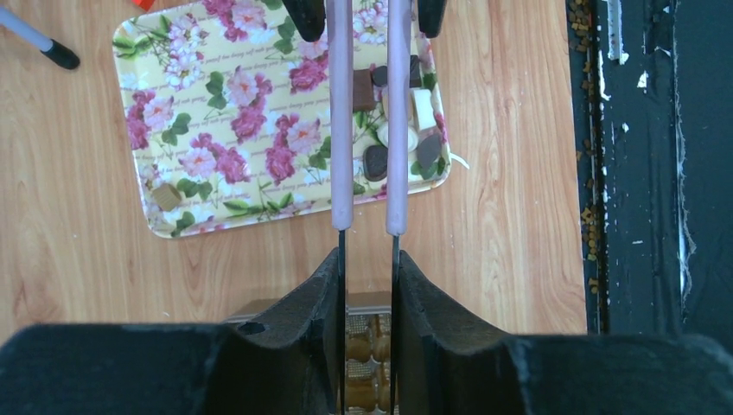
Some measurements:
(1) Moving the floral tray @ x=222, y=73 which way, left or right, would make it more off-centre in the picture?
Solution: left
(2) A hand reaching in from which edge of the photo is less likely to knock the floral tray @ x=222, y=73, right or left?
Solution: right
